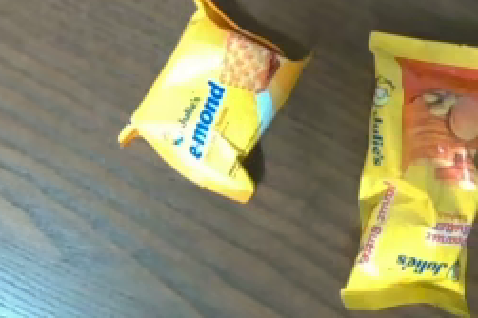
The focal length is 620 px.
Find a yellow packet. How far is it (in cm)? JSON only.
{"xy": [437, 77], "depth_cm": 26.8}
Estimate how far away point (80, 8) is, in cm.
28.7
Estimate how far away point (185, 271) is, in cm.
28.3
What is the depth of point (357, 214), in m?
0.29
